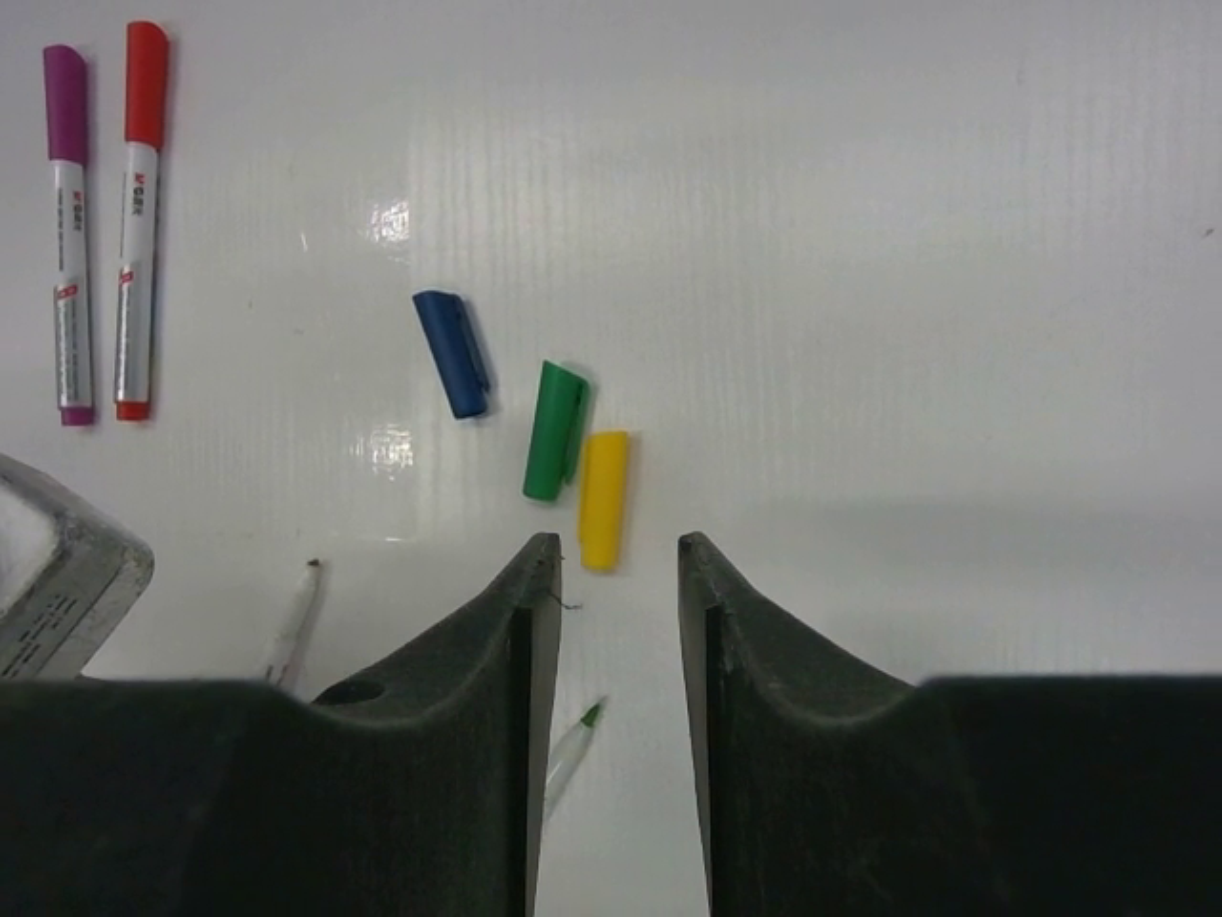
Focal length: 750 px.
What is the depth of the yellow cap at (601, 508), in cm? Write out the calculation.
Physical size ≈ 4.1 cm
Opposite edges: (596, 570), (608, 433)
Apparent size = √((608 − 596)² + (570 − 433)²) = 138 px
Depth = focal length × physical size ÷ apparent size = 750 × 4.1 ÷ 138 = 22.3 cm
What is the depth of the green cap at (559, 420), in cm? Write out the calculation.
Physical size ≈ 4.0 cm
Opposite edges: (546, 501), (567, 371)
Apparent size = √((567 − 546)² + (501 − 371)²) = 132 px
Depth = focal length × physical size ÷ apparent size = 750 × 4.0 ÷ 132 = 22.7 cm
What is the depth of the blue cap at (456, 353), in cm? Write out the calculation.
Physical size ≈ 4.1 cm
Opposite edges: (435, 291), (478, 416)
Apparent size = √((478 − 435)² + (416 − 291)²) = 132 px
Depth = focal length × physical size ÷ apparent size = 750 × 4.1 ÷ 132 = 23.3 cm
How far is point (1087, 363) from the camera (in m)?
0.19
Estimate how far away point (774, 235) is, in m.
0.21
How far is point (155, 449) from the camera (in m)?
0.28
